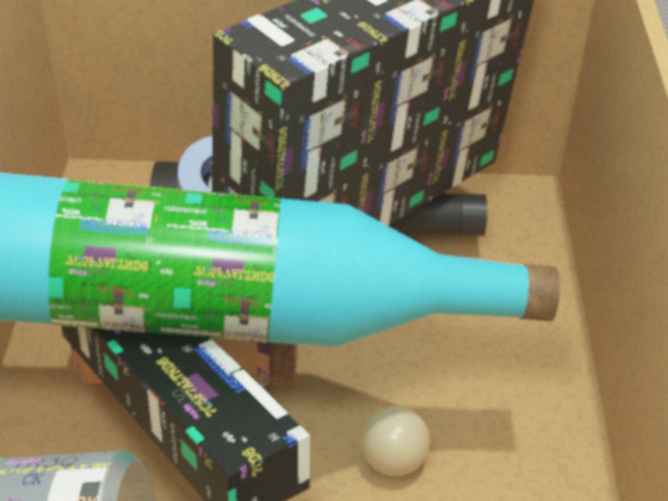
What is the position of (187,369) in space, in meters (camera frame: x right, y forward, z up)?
(-0.074, 0.573, -0.060)

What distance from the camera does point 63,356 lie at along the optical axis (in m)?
0.729

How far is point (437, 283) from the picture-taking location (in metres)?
0.588

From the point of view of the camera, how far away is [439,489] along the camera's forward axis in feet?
2.167

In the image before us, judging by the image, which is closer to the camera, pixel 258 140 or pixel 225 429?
pixel 225 429

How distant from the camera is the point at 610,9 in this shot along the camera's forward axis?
0.715 metres

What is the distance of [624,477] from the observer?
648 millimetres

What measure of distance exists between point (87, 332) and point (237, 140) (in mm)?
133

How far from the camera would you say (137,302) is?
0.564 metres

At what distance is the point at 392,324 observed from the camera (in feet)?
1.938

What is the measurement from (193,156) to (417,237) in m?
0.177

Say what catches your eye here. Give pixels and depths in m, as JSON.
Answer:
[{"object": "ball", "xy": [395, 441], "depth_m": 0.641}, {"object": "box", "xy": [375, 81], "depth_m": 0.627}, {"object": "bottle", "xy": [219, 265], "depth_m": 0.560}]

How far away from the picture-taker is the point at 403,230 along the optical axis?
2.558 feet

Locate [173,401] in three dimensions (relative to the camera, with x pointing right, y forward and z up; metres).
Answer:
(-0.078, 0.553, -0.073)

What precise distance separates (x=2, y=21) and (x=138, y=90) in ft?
0.486

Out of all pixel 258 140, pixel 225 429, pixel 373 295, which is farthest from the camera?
pixel 258 140

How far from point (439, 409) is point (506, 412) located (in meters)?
0.042
